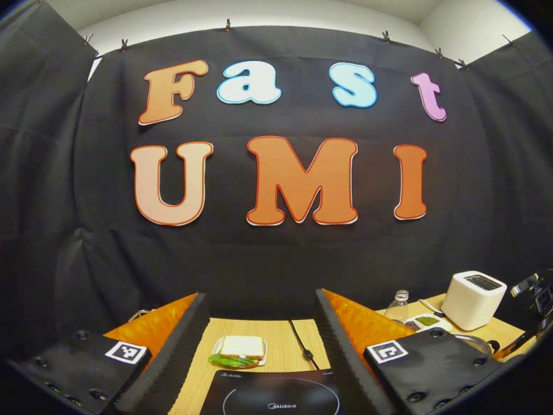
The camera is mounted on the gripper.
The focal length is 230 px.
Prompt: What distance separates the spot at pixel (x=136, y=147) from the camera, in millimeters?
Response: roughly 655 millimeters

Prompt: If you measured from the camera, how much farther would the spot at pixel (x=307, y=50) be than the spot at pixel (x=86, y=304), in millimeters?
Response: roughly 200 millimeters

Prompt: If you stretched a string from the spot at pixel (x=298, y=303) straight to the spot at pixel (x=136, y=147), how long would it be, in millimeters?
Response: roughly 835 millimeters

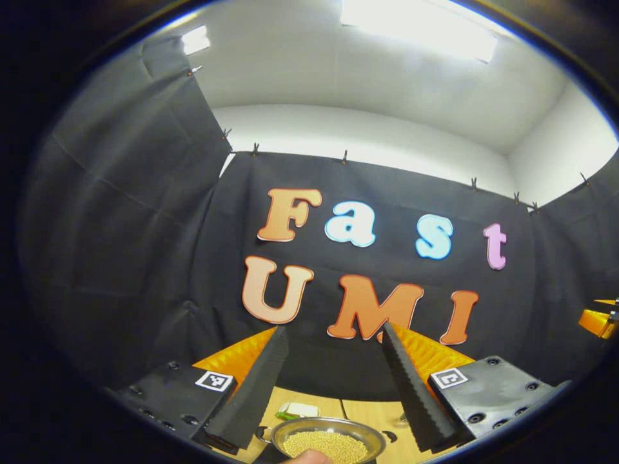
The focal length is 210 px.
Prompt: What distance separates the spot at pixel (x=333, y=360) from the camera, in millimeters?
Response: roughly 664 millimeters

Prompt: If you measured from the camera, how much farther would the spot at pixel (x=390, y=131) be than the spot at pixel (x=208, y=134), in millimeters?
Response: roughly 1170 millimeters

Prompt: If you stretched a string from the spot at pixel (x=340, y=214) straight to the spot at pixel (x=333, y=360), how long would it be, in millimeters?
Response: roughly 728 millimeters

